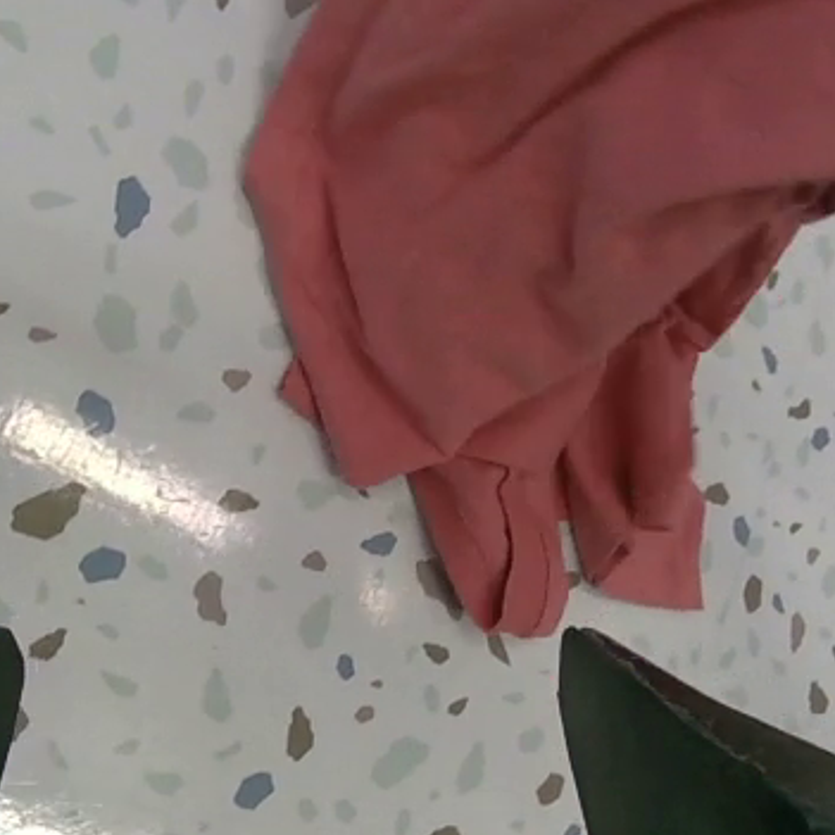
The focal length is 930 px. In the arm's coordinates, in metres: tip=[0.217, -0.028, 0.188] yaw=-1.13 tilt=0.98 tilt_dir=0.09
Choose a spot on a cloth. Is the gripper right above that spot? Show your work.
Cloth: pixel (550, 134)
Going straight down, the gripper lands at: (56, 592)
Error right in the image ≈ 0.123 m
Error up in the image ≈ 0.140 m
Image right, in the arm's axes = (cos(yaw), sin(yaw)) = (cos(-1.13), sin(-1.13)) = (0.427, -0.904)
Image up, in the arm's axes = (-sin(yaw), cos(yaw)) = (0.904, 0.427)
Move = error right × image right + error up × image up = 0.123 × (0.427, -0.904) + 0.140 × (0.904, 0.427) = (0.179, -0.051) m
Target = tip + move = (0.217, -0.028) + (0.179, -0.051) = (0.396, -0.079) m
Distance to move = √(0.179² + (-0.051)²) = 0.186 m
Lined up (within 0.02 m)? 0.186 ≥ 0.02, so no
